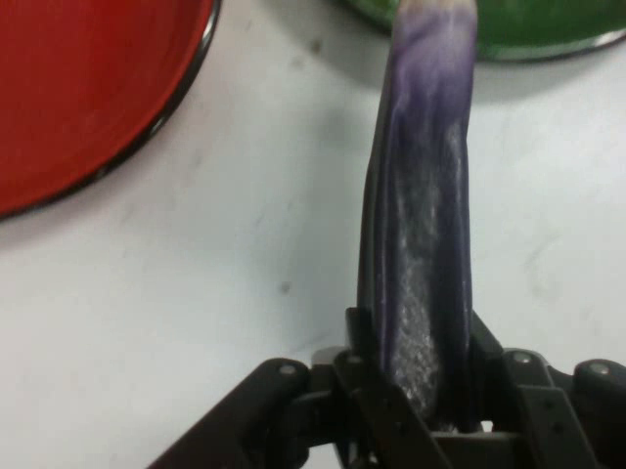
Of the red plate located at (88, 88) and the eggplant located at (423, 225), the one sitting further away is the red plate.
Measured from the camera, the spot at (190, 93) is 269mm away.
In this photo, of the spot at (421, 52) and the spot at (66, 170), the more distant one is the spot at (66, 170).
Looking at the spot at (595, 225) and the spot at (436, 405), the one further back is the spot at (595, 225).
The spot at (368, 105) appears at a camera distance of 266mm.
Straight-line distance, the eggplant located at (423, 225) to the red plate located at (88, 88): 173mm.
